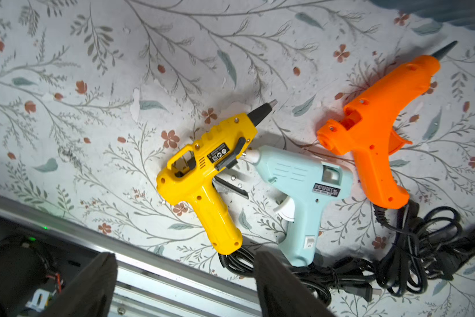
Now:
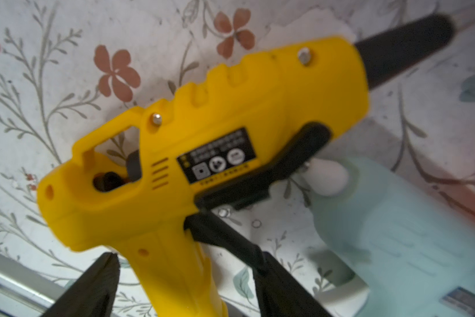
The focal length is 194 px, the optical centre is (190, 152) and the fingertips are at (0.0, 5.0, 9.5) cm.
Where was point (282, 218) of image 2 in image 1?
[249, 179]
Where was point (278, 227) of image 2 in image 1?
[250, 184]
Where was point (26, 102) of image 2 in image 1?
[135, 158]
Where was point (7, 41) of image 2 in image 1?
[128, 137]
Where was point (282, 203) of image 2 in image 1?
[247, 172]
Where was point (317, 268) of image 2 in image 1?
[275, 201]
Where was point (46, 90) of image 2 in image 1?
[143, 151]
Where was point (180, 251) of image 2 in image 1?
[212, 194]
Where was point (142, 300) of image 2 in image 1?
[195, 248]
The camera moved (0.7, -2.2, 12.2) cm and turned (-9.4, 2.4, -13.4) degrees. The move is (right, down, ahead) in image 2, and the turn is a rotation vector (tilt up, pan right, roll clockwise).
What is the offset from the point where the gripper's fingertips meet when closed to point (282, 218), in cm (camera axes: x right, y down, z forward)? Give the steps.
In image 1: (249, 179)
Lens distortion: small
With the camera's turn undone = (249, 179) rotated by (9.4, -2.4, 13.4) degrees = (236, 159)
Parallax in y = 159 - 218 = -59 px
Pixels from centre = 159 - 152 = 7 px
Depth = (focal length * move down - pixels from centre * move ahead) / parallax = (194 * (-2.2) - 7 * 12.2) / (-59) = (-426.8 - 85.4) / (-59) = -512.2 / (-59) = 8.7 cm
Right of the camera: about 4.1 cm
Down from the camera: about 2.8 cm
Offset = (right, down, depth) - fingertips = (4.1, 2.8, 8.7) - (0.0, 5.0, 9.5) = (4.1, -2.2, -0.8) cm
Between the fingers? no
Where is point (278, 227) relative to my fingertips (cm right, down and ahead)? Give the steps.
In image 1: (250, 184)
Lens distortion: small
With the camera's turn undone = (250, 184) rotated by (9.4, -2.4, 13.4) degrees = (235, 164)
Parallax in y = 164 - 227 = -63 px
Pixels from centre = 164 - 152 = 12 px
Depth = (focal length * move down - pixels from centre * move ahead) / parallax = (194 * (-2.2) - 12 * 12.2) / (-63) = (-426.8 - 146.4) / (-63) = -573.2 / (-63) = 9.1 cm
Right of the camera: about 4.2 cm
Down from the camera: about 3.3 cm
Offset = (right, down, depth) - fingertips = (4.2, 3.3, 9.1) - (0.0, 5.0, 9.5) = (4.2, -1.7, -0.4) cm
Between the fingers? maybe
